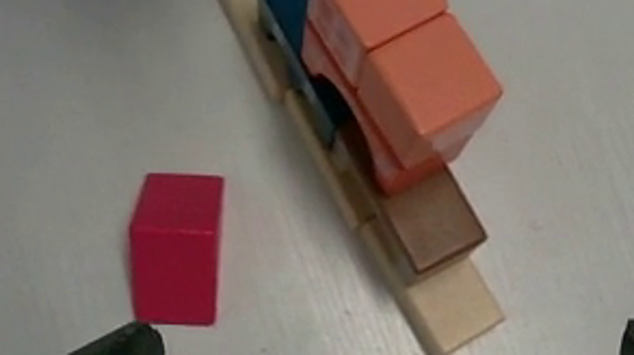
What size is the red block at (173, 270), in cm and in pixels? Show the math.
Physical size ≈ 5.6 cm
Endpoints: (170, 324), (179, 175)
Apparent size = √((179 − 170)² + (324 − 175)²) = 149 px
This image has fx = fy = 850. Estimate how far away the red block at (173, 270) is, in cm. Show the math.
Distance from the camera = focal length × physical size ÷ apparent size = 850 × 5.6 ÷ 149 = 31.9 cm
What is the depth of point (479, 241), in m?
0.30
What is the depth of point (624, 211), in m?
0.36
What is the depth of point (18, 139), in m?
0.32
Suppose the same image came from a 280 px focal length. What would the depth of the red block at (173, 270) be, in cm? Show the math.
Distance from the camera = focal length × physical size ÷ apparent size = 280 × 5.6 ÷ 149 = 10.5 cm
